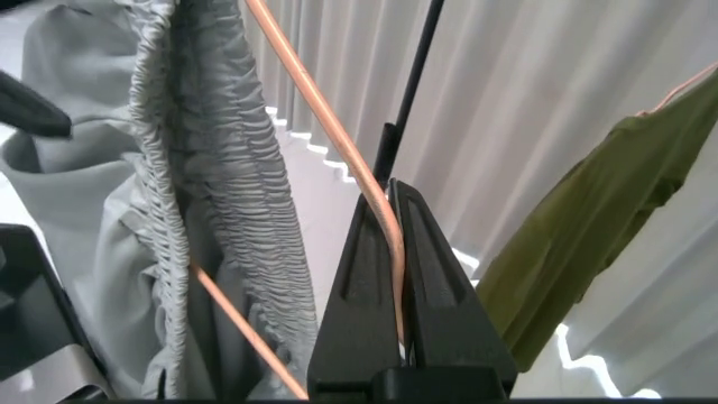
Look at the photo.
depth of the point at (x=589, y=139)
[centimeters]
The point at (x=589, y=139) sits about 106.4 cm away.

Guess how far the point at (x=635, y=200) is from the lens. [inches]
Its depth is about 20.5 in.

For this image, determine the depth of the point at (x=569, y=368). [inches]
Looks like 49.0 in.

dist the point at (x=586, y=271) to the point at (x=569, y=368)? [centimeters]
Roughly 88.7 cm in a straight line.

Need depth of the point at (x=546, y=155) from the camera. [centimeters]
I'd estimate 117.0 cm.

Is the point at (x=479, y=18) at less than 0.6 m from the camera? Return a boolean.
false

